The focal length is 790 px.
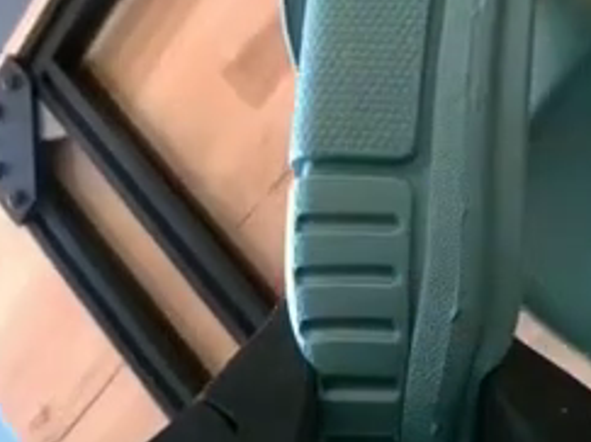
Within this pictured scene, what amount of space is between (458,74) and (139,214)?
302 millimetres

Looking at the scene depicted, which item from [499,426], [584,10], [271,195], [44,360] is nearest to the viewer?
[499,426]

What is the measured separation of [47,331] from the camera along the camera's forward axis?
0.416m

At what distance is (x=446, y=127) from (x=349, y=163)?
0.011 metres

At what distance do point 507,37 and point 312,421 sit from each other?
44mm

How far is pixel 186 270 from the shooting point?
0.358 meters

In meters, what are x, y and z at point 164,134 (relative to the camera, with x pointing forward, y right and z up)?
(0.372, -0.061, 0.041)

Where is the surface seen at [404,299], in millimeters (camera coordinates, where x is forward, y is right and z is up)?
(83, 12, -8)

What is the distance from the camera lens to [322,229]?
3.31 inches

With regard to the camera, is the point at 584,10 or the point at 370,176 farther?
the point at 584,10

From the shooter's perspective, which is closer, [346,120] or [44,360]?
[346,120]

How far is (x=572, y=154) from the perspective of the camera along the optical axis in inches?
10.16

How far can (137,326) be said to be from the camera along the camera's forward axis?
1.215ft

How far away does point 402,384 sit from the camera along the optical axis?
8.5cm

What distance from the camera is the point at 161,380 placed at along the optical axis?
0.363m

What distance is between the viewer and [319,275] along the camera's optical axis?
0.085 meters

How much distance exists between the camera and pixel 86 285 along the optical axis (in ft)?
1.258

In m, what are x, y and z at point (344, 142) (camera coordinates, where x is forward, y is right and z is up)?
(0.082, 0.005, 0.008)

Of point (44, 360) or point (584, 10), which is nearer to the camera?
point (584, 10)

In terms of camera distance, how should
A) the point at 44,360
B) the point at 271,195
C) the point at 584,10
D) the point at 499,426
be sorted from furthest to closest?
the point at 44,360 > the point at 271,195 > the point at 584,10 > the point at 499,426

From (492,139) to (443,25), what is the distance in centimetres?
1.3

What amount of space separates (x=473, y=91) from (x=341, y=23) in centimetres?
1.5

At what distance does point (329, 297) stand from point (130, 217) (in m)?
0.306
